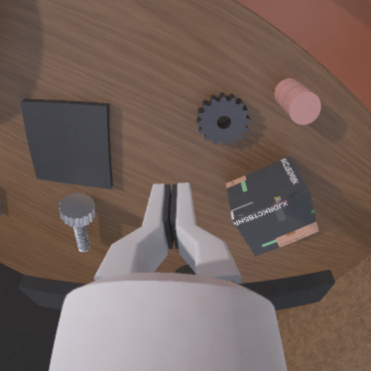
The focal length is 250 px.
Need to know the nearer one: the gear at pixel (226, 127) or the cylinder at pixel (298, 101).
The cylinder
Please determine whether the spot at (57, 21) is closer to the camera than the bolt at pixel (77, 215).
Yes
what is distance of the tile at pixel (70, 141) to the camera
206 millimetres
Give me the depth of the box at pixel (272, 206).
190 millimetres
